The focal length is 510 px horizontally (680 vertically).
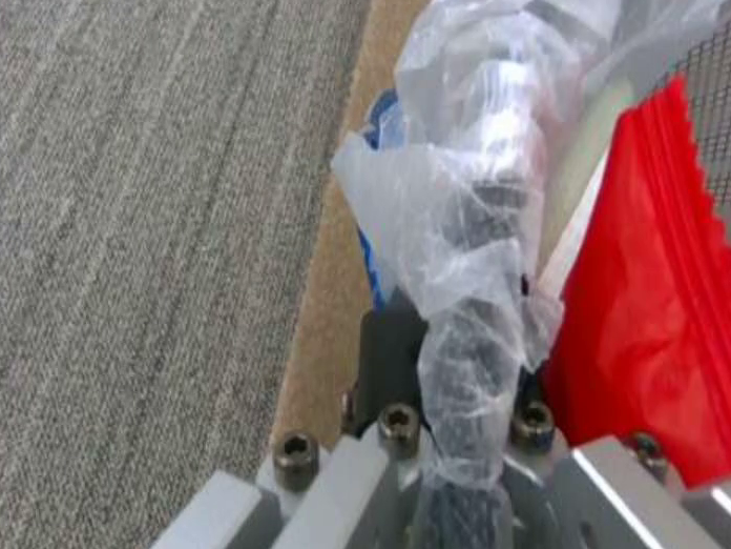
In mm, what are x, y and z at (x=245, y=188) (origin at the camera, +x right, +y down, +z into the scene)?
(-114, -61, 496)

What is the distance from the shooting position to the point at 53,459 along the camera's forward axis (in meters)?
0.392

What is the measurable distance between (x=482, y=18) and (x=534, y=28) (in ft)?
0.036

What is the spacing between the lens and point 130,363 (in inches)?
16.72

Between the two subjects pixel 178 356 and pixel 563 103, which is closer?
pixel 563 103

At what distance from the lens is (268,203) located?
1.623 ft

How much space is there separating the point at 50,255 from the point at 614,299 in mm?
474

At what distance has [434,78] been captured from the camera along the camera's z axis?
0.107 metres

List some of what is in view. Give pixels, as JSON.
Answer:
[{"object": "red wrapper", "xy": [669, 321]}]

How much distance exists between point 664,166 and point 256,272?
1.340 ft

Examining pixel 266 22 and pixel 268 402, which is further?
pixel 266 22

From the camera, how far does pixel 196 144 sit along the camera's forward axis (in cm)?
50.6

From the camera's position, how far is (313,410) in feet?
1.390

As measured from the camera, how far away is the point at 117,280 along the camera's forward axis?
44.8 cm

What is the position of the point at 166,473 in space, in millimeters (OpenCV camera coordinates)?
(-154, 116, 399)

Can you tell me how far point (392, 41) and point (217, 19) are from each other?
0.623ft

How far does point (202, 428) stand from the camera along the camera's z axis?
0.414 m

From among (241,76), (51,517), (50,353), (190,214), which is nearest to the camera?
(51,517)
